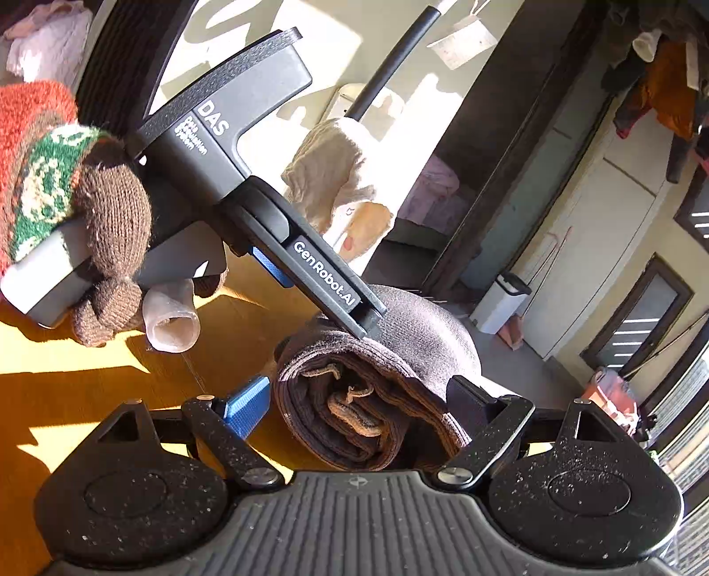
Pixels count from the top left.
The spot at pixel (224,375) — depth? Tell me briefly. -> Approximately 21.1 cm.
In this picture, how far from the camera is the spot at pixel (620,300)? Tell me briefly. -> I'd estimate 181.8 cm.
How distant is the spot at pixel (239,48) from the spot at pixel (454,272)? Tell me briefly. -> Around 157.8 cm, point to point.
